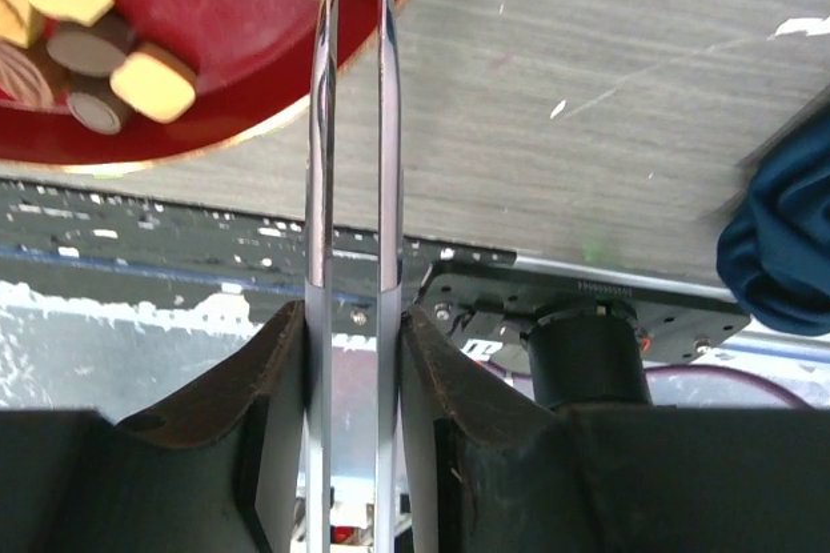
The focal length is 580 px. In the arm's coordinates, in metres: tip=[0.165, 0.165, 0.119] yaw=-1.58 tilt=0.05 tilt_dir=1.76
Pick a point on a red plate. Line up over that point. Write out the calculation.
Red plate: at (213, 0)
Spot straight below the gripper: (367, 61)
Offset right in the image ~ -0.053 m
Offset up in the image ~ 0.026 m
Image right, in the arm's axes = (cos(yaw), sin(yaw)) = (cos(-1.58), sin(-1.58)) = (-0.009, -1.000)
Image up, in the arm's axes = (-sin(yaw), cos(yaw)) = (1.000, -0.009)
Move = offset right * image right + offset up * image up = -0.053 * (-0.009, -1.000) + 0.026 * (1.000, -0.009) = (0.026, 0.053) m
Goal = tip + move = (0.165, 0.165) + (0.026, 0.053) = (0.191, 0.218) m
Distance to move = sqrt(0.026**2 + 0.053**2) = 0.059 m
Already lined up (within 0.02 m)? 0.059 >= 0.02, so no
